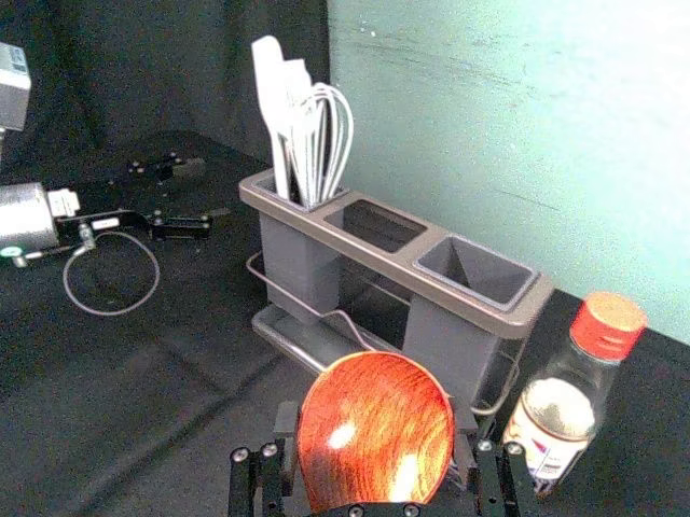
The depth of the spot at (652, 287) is 71 cm.
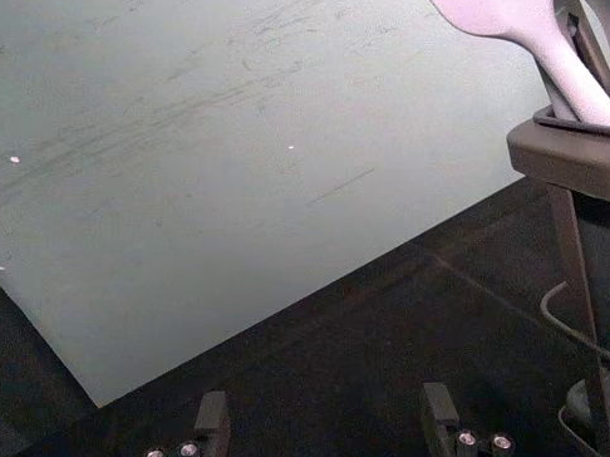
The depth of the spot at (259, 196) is 70 cm.
